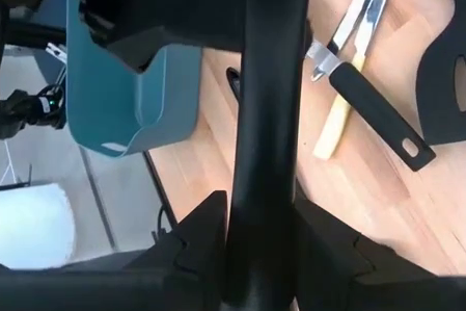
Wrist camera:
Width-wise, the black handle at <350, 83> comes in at 2.4cm.
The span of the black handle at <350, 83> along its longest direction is 11.7cm.
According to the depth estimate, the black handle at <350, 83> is 31.5cm from the camera.
